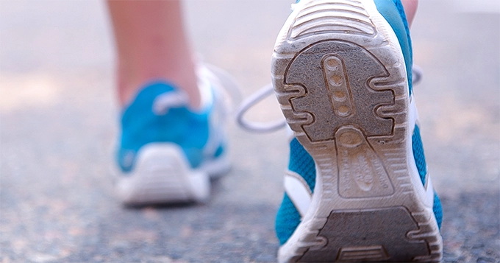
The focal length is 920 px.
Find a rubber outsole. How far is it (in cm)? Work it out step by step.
Position in the image: (168, 177)
Opposite edges: (116, 183), (228, 169)
Span in pixels = sqrt((228 - 116)^2 + (183 - 169)^2) = 113 px
Physical span ≈ 8.9 cm
Distance = focal length * physical span / span in pixels = 920 * 8.9 / 113 = 72.5 cm
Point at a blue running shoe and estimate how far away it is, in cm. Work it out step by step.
Position in the image: (171, 144)
Opposite edges: (136, 203), (212, 74)
Span in pixels = sqrt((212 - 136)^2 + (203 - 74)^2) = 150 px
Physical span ≈ 12.1 cm
Distance = focal length * physical span / span in pixels = 920 * 12.1 / 150 = 74.2 cm
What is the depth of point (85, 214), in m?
0.732
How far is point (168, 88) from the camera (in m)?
0.731
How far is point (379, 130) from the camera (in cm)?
51.5
